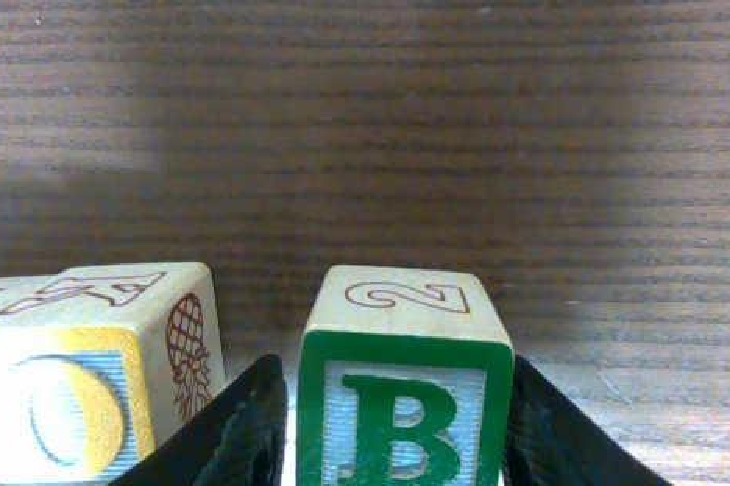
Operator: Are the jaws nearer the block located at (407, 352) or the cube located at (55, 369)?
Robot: block
